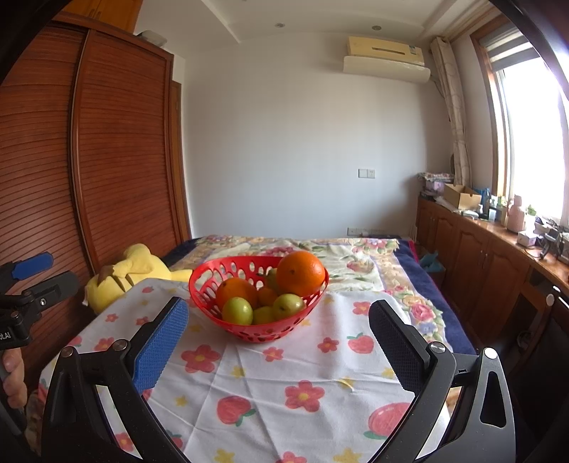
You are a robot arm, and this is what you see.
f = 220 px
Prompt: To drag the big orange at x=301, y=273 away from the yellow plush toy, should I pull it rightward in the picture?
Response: yes

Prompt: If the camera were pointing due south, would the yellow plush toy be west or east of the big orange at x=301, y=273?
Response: east

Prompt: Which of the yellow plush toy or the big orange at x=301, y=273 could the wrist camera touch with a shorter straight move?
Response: the big orange

